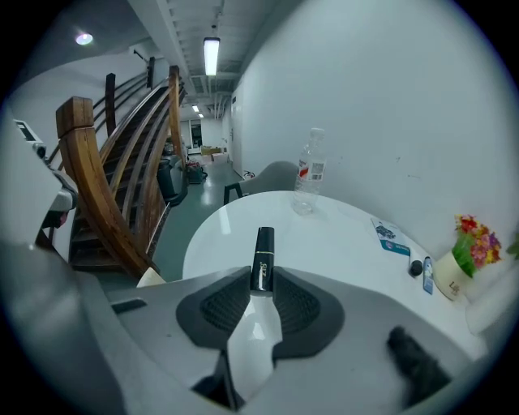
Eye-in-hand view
- Would the slim black makeup tube make it through a 0.8 cm-wide passage?
= nope
- please estimate depth for the slim black makeup tube
In centimetres, please. Round it. Just the number.
= 12
